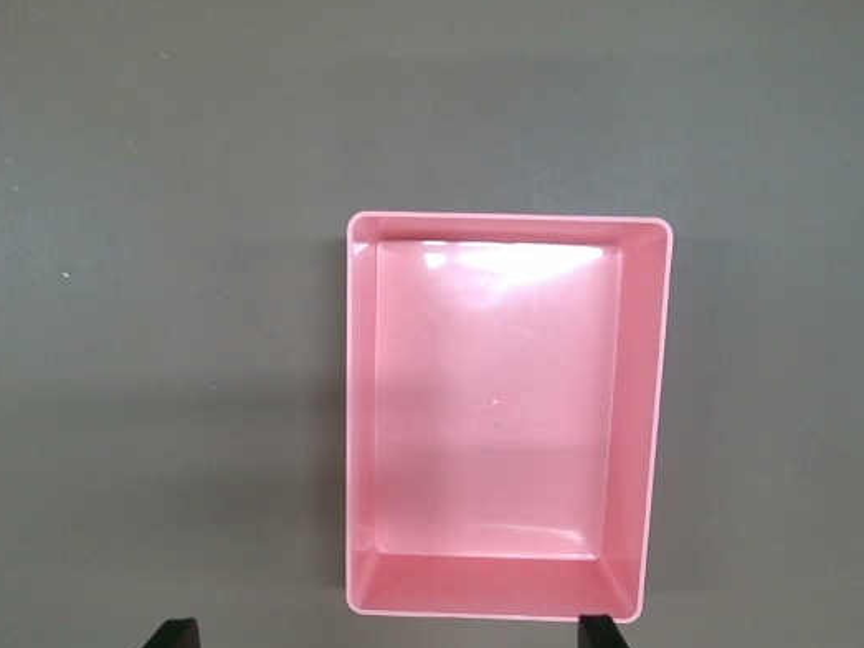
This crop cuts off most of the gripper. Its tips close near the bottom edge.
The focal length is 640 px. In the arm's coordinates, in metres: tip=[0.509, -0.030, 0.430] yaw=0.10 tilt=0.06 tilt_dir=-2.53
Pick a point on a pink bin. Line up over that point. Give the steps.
Pink bin: pixel (494, 581)
Spot straight below the gripper: (441, 390)
Error right in the picture ~ 0.049 m
Error up in the picture ~ -0.168 m
Picture right, in the arm's axes = (cos(yaw), sin(yaw)) = (cos(0.10), sin(0.10)) = (0.995, 0.100)
Picture up, in the arm's axes = (-sin(yaw), cos(yaw)) = (-0.100, 0.995)
Move = error right * picture right + error up * picture up = 0.049 * (0.995, 0.100) + (-0.168) * (-0.100, 0.995) = (0.066, -0.162) m
New position = tip + move = (0.509, -0.030) + (0.066, -0.162) = (0.575, -0.192) m
Length of the move = sqrt(0.066**2 + (-0.162)**2) = 0.175 m
Lined up before the move (within 0.02 m)? 0.175 >= 0.02, so no
